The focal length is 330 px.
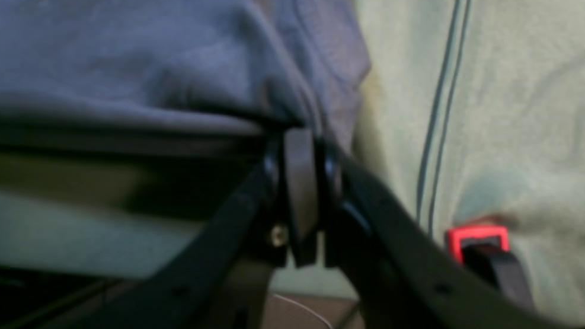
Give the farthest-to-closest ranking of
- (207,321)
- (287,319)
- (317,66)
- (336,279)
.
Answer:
(287,319), (336,279), (317,66), (207,321)

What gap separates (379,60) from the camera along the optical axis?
17.0cm

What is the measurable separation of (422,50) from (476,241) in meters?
0.103

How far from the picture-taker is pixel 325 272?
6.47 inches

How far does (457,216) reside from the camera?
0.162 m

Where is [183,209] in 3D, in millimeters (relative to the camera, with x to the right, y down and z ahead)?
(-49, 21, 151)

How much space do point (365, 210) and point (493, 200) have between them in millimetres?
121

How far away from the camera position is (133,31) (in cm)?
15.5

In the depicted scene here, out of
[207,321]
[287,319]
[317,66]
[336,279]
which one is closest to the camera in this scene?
[207,321]

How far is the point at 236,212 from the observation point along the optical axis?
0.265 feet

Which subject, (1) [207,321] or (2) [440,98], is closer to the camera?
(1) [207,321]

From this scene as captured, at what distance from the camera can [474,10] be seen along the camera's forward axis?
17.2 centimetres

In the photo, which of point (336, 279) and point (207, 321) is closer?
point (207, 321)

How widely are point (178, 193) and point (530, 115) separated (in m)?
0.186

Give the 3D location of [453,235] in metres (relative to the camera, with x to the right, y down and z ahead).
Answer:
(0.082, 0.036, 0.159)

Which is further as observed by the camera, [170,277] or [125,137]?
[125,137]

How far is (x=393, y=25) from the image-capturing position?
17.2cm

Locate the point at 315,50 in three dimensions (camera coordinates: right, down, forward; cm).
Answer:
(1.0, -4.7, 13.4)

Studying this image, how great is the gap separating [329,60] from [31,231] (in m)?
0.162

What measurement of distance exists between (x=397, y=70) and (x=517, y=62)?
67 mm

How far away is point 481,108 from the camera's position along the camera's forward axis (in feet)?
0.552

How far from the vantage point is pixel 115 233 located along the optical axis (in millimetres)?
159

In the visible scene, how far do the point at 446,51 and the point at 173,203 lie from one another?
0.518 feet
